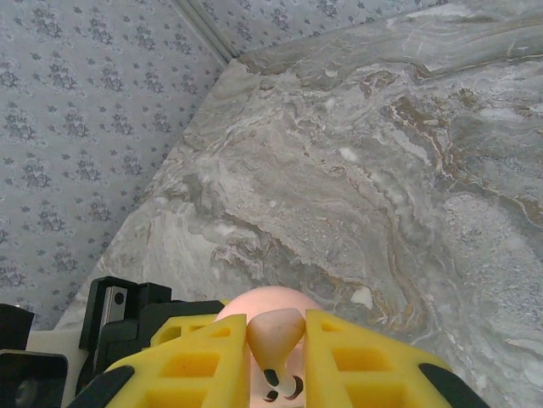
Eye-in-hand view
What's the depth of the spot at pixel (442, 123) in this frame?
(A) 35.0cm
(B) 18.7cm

(A) 35.0cm

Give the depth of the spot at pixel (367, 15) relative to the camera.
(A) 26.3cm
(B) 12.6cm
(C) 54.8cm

(C) 54.8cm

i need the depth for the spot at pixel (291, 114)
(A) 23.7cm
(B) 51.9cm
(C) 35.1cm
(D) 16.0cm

(B) 51.9cm

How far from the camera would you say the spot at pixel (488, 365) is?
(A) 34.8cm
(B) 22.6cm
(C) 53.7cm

(B) 22.6cm

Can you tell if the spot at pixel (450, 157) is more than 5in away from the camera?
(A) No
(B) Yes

(B) Yes

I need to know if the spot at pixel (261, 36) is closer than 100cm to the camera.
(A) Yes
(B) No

(A) Yes

